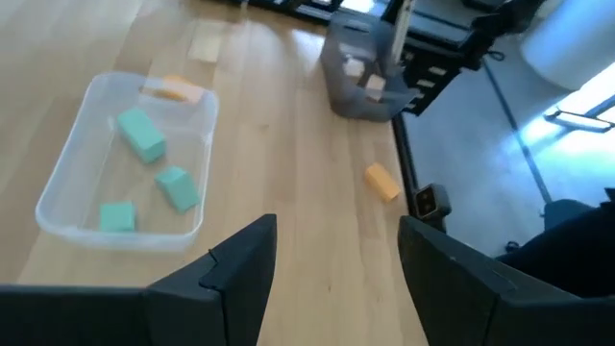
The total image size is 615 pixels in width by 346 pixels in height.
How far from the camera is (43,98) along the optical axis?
1.322 ft

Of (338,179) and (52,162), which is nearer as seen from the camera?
(52,162)

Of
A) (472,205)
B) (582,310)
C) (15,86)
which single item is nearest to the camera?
(582,310)

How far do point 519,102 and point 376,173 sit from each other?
2777 mm

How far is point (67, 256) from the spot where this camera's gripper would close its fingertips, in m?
0.349

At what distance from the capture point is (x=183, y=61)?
1.686 feet

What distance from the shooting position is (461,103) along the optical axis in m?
2.340

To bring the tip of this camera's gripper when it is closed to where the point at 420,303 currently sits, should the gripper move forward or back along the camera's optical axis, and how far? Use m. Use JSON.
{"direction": "back", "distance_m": 0.021}

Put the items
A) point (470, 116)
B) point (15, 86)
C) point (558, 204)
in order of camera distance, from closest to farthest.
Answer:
point (15, 86), point (558, 204), point (470, 116)

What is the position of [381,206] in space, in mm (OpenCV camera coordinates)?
(113, 47, 499)

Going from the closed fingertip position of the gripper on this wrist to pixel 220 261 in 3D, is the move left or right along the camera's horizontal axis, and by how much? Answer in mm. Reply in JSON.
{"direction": "left", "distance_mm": 31}

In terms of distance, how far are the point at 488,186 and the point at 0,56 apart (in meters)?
2.155

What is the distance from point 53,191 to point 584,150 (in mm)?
3367

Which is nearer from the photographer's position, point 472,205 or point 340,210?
point 340,210

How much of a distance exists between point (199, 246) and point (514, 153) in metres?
2.449

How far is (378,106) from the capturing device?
549mm

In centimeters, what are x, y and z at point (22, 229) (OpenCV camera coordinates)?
(-30.3, 5.5, 32.4)

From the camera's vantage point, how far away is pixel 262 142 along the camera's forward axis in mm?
484

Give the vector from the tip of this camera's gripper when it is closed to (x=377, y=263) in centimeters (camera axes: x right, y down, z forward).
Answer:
(8.5, 10.5, 33.4)

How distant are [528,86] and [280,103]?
317.8cm

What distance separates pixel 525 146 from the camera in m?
2.301

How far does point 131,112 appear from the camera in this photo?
1.296ft

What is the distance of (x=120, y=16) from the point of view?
519mm

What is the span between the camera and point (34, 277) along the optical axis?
30.6 cm

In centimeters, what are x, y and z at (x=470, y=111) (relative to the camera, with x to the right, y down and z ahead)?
(120.2, -49.4, 232.2)

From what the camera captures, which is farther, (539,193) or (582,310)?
(539,193)

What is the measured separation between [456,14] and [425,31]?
2.880 metres
